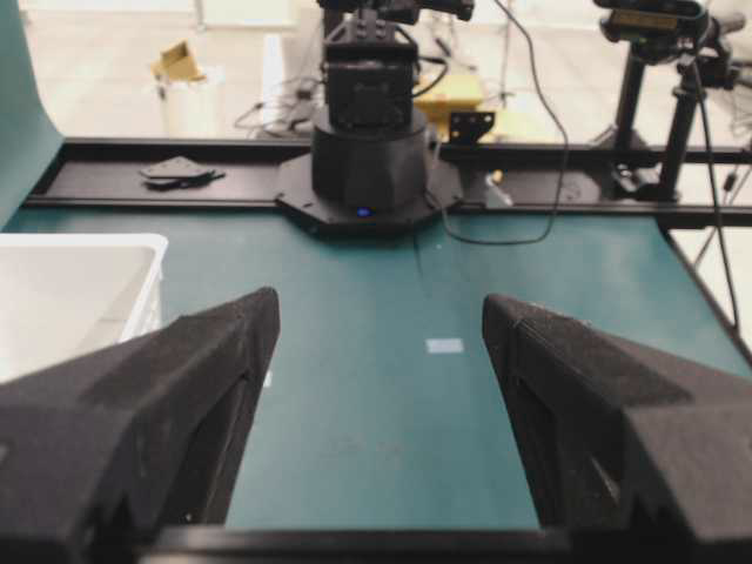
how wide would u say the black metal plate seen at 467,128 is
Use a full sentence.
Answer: A grasp on the black metal plate seen at 467,128 requires a jaw opening of about 2.0in.
